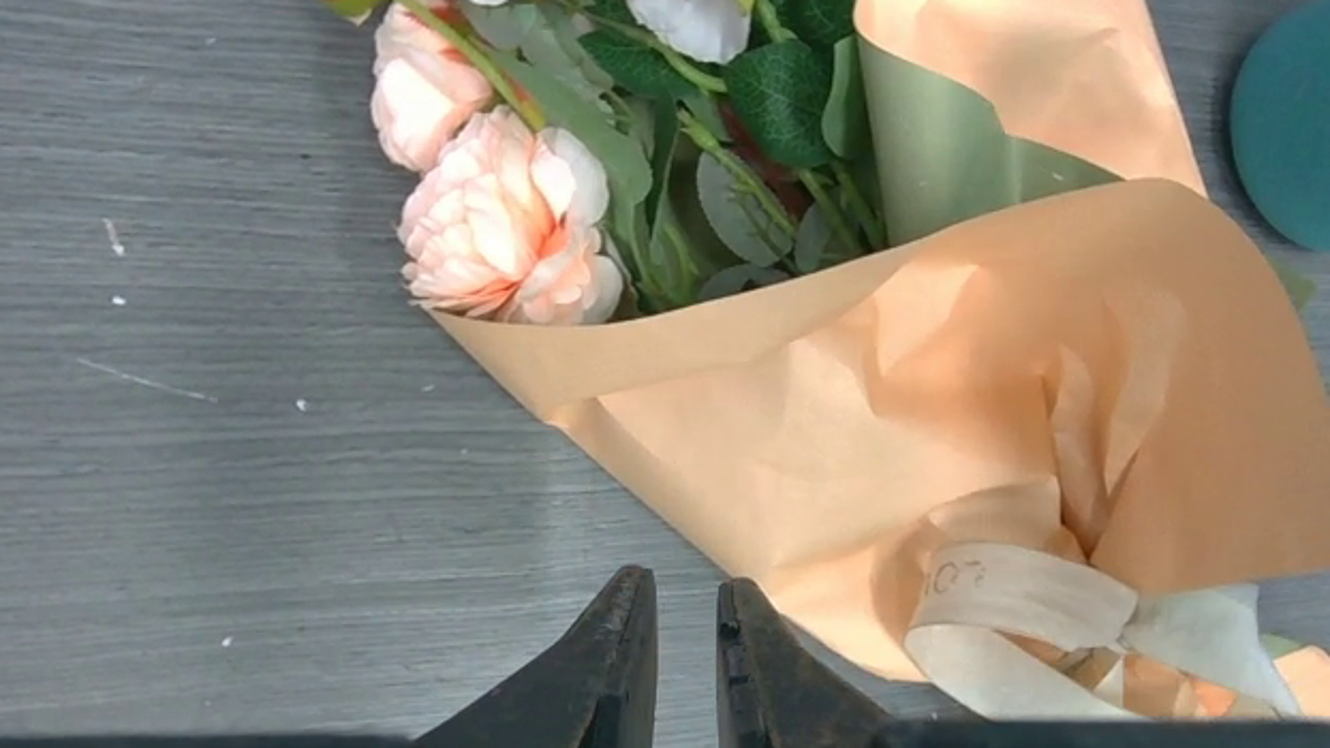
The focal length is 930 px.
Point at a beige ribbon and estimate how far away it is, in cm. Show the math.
Pixel: (1021, 599)
Edges: (909, 630), (1256, 630)
Size in pixels = 1256 - 909 = 347 px
Physical size ≈ 10.1 cm
Distance = focal length * physical size / size in pixels = 930 * 10.1 / 347 = 27.1 cm
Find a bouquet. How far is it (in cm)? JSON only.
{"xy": [820, 242], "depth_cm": 27.6}
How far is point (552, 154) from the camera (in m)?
0.23
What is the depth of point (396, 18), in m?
0.24
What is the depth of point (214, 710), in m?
0.27
